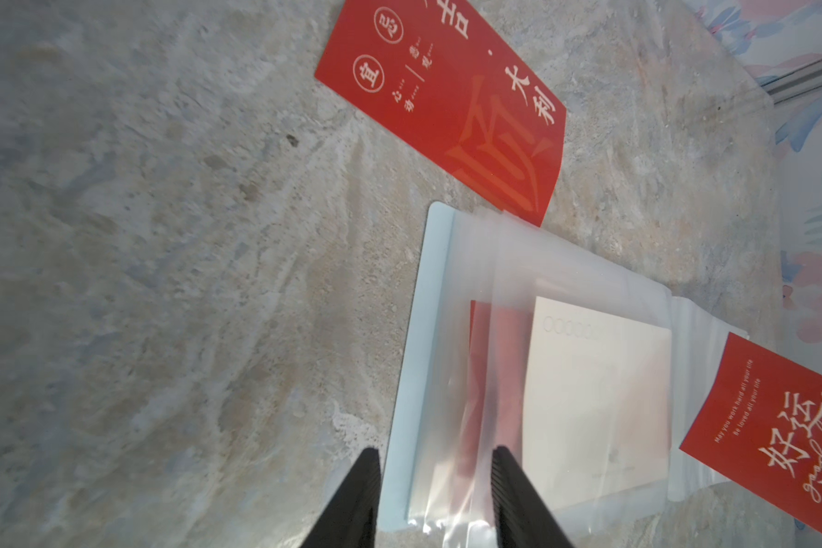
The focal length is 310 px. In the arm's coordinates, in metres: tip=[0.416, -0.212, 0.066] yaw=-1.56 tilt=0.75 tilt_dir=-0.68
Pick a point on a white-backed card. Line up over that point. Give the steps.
White-backed card: at (598, 366)
Spot straight below the gripper: (380, 412)
Offset right in the image: about 0.118 m
Offset up in the image: about 0.013 m
Image right, in the arm's axes = (cos(yaw), sin(yaw)) = (cos(-1.56), sin(-1.56)) = (0.011, -1.000)
Image up, in the arm's axes = (-sin(yaw), cos(yaw)) = (1.000, 0.011)
Move = offset right * image right + offset up * image up = 0.118 * (0.011, -1.000) + 0.013 * (1.000, 0.011) = (0.014, -0.118) m
New position = tip + move = (0.416, -0.212) + (0.014, -0.118) = (0.430, -0.330) m
Distance to move = sqrt(0.014^2 + (-0.118)^2) = 0.119 m
Lined up to begin with (within 0.02 m)? 0.119 >= 0.02, so no
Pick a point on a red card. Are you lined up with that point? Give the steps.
Red card: at (417, 60)
Spot straight below the gripper: (380, 412)
Offset right in the image: about 0.013 m
Offset up in the image: about 0.155 m
Image right, in the arm's axes = (cos(yaw), sin(yaw)) = (cos(-1.56), sin(-1.56)) = (0.011, -1.000)
Image up, in the arm's axes = (-sin(yaw), cos(yaw)) = (1.000, 0.011)
Move = offset right * image right + offset up * image up = 0.013 * (0.011, -1.000) + 0.155 * (1.000, 0.011) = (0.155, -0.011) m
New position = tip + move = (0.416, -0.212) + (0.155, -0.011) = (0.571, -0.223) m
Distance to move = sqrt(0.155^2 + (-0.011)^2) = 0.155 m
Lined up (within 0.02 m)? 0.155 >= 0.02, so no
